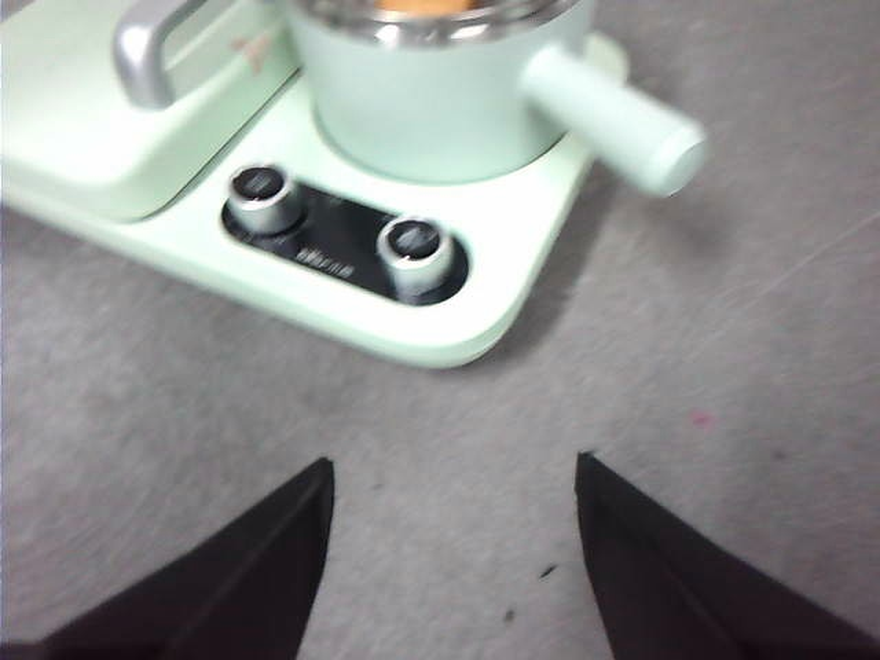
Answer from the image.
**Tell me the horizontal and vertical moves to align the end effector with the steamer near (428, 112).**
Shift 1.1 centimeters left and 6.1 centimeters up.

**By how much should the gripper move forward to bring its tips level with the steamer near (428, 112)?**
Something like 19.9 centimeters.

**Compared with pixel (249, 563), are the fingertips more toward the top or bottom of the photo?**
The fingertips are closer to the top edge than pixel (249, 563).

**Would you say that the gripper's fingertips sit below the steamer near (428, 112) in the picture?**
Yes.

